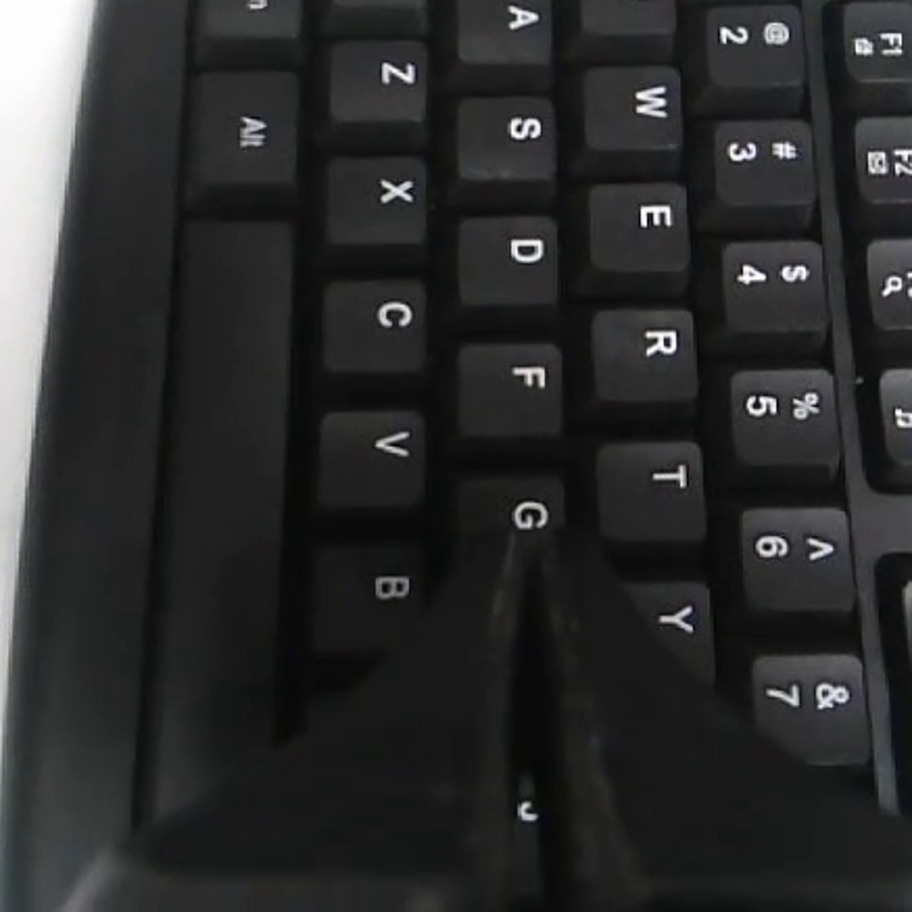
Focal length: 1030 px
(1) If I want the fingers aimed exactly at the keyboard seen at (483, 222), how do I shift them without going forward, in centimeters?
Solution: left: 0.6 centimetres, up: 4.1 centimetres
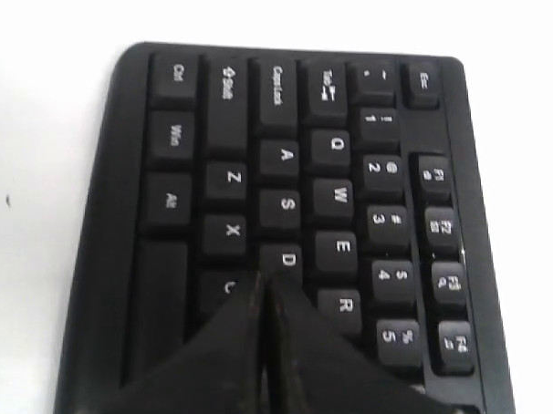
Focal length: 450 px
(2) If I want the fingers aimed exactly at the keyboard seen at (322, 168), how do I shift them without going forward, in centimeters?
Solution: right: 2.2 centimetres, up: 2.8 centimetres
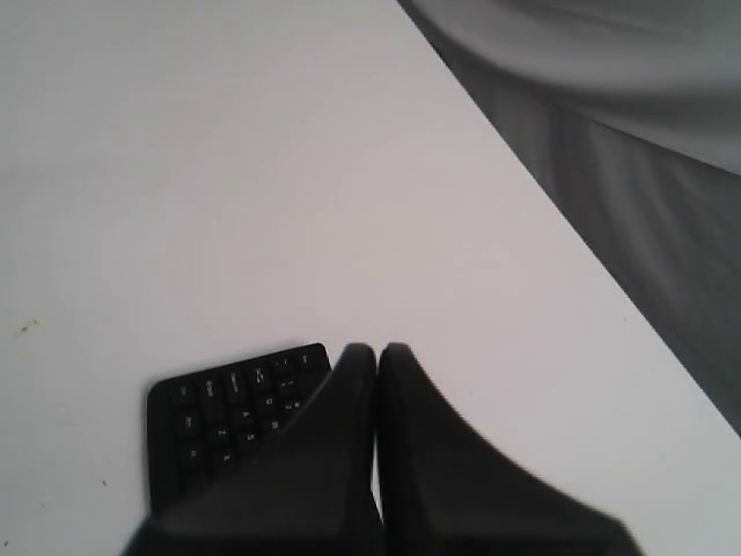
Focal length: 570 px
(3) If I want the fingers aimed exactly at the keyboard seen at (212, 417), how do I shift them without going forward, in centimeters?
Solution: left: 11.6 centimetres, down: 18.9 centimetres
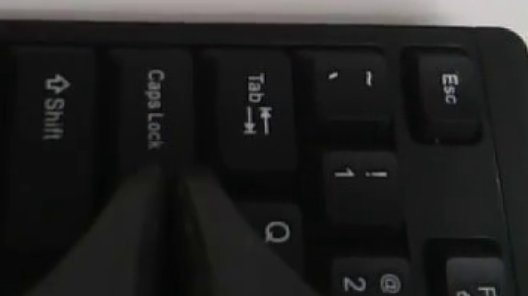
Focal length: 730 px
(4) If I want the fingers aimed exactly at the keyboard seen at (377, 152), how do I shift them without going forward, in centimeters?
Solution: right: 3.9 centimetres, up: 0.8 centimetres
